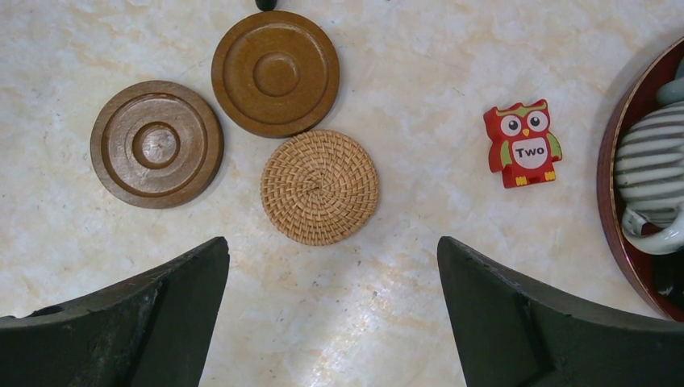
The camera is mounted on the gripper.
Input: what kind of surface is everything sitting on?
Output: pale cream, marble-look surface
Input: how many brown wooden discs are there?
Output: two
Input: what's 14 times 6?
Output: 14 times 6 is 84.
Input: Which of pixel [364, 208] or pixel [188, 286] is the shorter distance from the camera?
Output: Pixel [188, 286].
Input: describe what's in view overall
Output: Looking down at a pale surface with round coaster-like discs, two of brown wood and one woven, near the upper left. A red owl figure marked "Two" sits to the right, and a dark red round tray or bowl holding grey-white ribbed ceramic ware is cut off at the right edge. Two black gripper fingers come in from the bottom.
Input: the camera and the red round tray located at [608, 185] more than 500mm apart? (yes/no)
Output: No.
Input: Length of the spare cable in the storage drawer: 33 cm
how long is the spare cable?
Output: 33 cm
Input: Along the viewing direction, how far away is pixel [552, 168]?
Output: Roughly 288mm.
